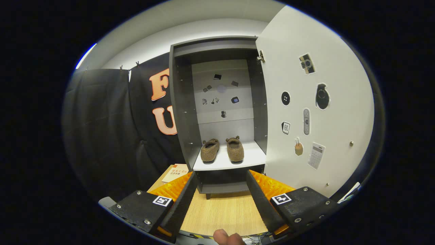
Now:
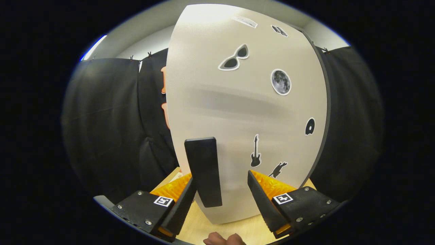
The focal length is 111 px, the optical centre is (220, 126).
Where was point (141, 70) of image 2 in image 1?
[131, 79]
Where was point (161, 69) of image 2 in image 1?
[150, 78]
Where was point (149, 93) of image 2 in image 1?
[140, 100]
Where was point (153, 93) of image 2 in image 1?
[144, 101]
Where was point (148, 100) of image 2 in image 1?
[140, 107]
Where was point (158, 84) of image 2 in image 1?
[147, 92]
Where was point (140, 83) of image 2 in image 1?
[131, 92]
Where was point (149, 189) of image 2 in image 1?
[147, 188]
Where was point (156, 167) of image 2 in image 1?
[152, 168]
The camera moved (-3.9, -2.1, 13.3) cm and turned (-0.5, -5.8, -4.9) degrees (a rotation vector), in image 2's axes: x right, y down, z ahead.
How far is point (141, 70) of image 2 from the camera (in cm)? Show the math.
Match in image 1: (131, 79)
Lens distortion: too large to triangulate
Estimated depth ≈ 71.9 cm
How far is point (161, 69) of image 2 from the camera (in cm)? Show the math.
Match in image 1: (150, 78)
Lens distortion: too large to triangulate
Estimated depth ≈ 70.8 cm
